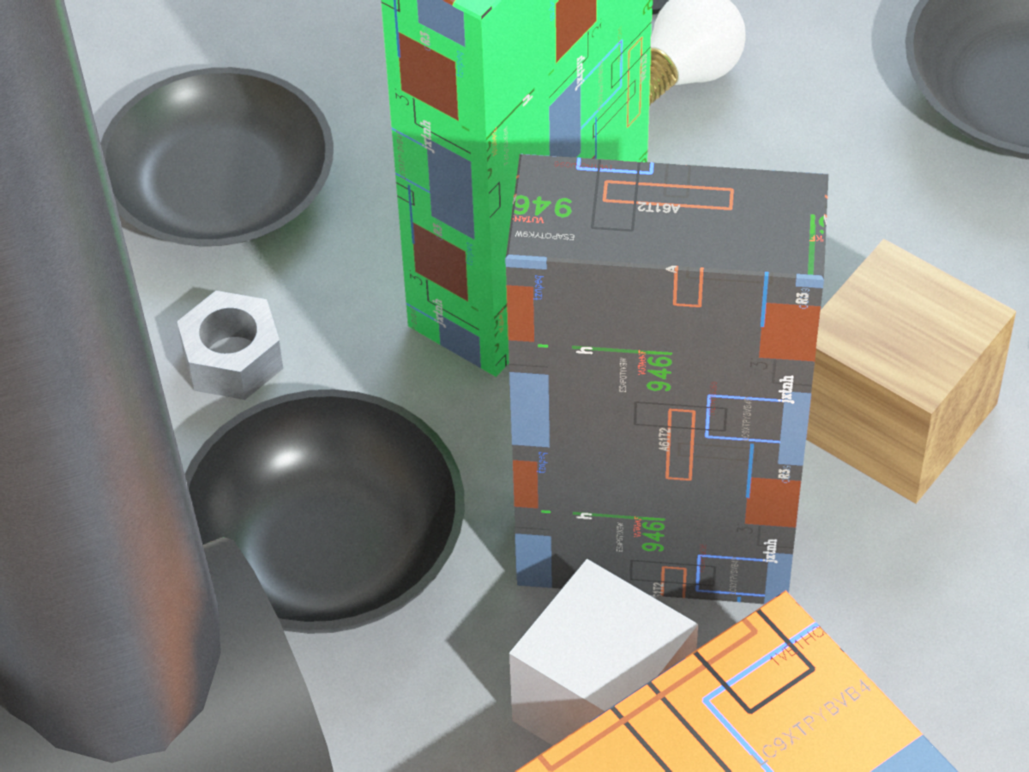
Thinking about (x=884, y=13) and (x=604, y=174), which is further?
(x=884, y=13)

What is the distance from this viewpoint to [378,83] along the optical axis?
105.7 centimetres

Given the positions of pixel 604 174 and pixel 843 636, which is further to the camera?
pixel 843 636

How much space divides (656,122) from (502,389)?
5.36 inches

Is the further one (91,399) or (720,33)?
(720,33)

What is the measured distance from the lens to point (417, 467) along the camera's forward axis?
93.5cm

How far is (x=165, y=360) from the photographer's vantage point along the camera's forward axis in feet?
3.219

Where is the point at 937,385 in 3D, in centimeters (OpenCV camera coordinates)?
(13.7, 0.0, 90.4)

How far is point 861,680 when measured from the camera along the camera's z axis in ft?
2.718

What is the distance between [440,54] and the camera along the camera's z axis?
0.855m

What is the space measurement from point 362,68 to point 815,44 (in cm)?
17.3

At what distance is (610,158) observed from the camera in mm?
964

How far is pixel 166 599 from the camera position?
2.076ft

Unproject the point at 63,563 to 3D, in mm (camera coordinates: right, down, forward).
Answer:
(-98, 39, 608)

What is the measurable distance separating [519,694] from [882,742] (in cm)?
12.2

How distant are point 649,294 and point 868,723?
145 mm

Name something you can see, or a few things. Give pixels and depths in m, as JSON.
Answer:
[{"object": "bowl", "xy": [331, 504], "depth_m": 0.939}]

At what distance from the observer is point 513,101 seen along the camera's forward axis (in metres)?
0.875
